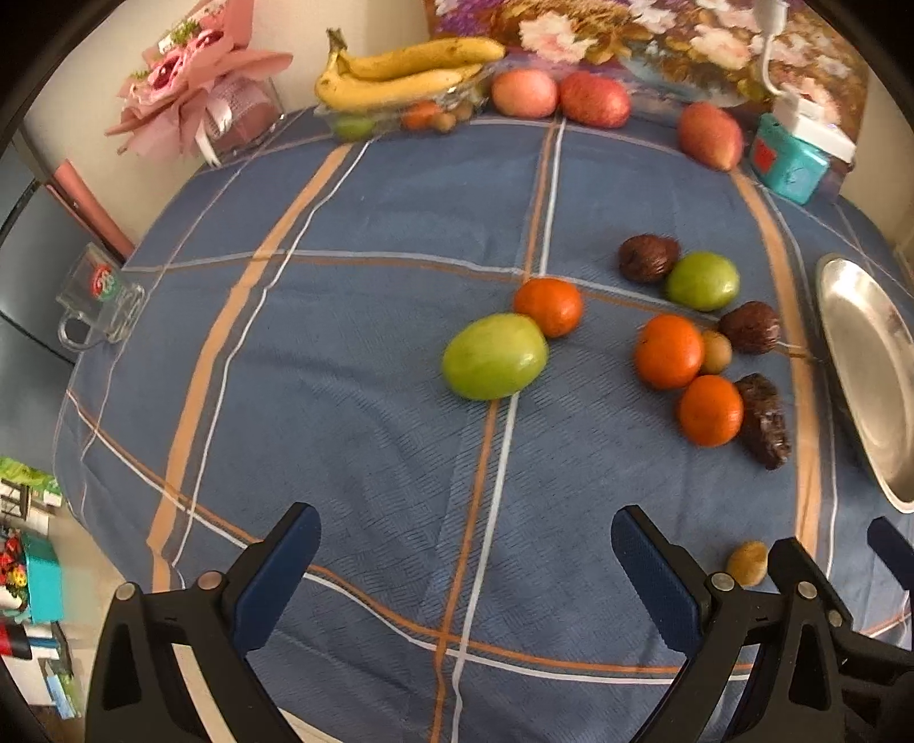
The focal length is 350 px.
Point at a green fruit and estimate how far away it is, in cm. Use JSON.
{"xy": [496, 354], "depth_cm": 15.2}
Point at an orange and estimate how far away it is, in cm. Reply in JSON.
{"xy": [709, 411], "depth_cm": 13.5}
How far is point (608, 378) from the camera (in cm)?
17.3
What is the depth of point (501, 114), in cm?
28.2
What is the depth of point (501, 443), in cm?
16.8
